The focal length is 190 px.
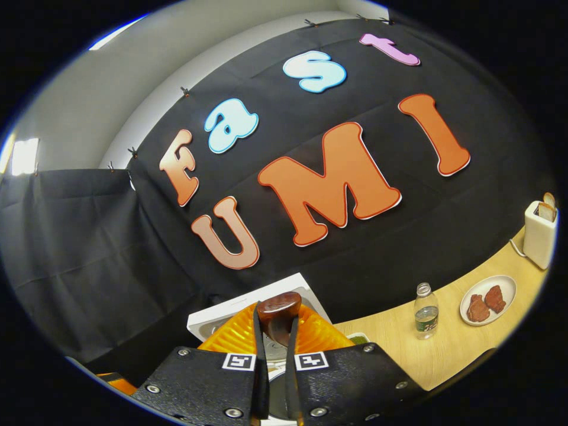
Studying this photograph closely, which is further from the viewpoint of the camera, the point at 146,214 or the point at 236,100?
the point at 146,214

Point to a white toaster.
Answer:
[538,234]

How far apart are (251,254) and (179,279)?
43.7cm

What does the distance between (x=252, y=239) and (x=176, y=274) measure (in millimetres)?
469

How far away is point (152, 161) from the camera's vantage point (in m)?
0.789

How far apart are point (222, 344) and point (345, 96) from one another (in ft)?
2.213

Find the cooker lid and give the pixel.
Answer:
[254,299]

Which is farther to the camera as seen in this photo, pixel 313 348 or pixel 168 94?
pixel 168 94

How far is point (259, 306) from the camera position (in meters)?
0.113

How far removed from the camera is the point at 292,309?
0.358 ft

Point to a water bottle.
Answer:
(426, 310)

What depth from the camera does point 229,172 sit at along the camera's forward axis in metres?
0.652

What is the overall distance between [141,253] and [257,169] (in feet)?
2.532

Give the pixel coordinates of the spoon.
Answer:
[278, 309]

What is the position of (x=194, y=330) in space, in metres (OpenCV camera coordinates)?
(-0.146, 0.222, 0.231)

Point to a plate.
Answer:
(508, 284)

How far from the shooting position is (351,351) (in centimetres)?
6.1

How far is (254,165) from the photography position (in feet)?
2.039

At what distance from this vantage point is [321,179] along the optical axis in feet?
1.806

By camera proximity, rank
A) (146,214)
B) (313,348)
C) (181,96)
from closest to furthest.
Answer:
(313,348), (181,96), (146,214)

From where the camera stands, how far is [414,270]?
0.483 m

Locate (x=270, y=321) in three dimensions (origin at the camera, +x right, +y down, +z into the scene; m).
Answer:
(-0.008, 0.080, 0.104)
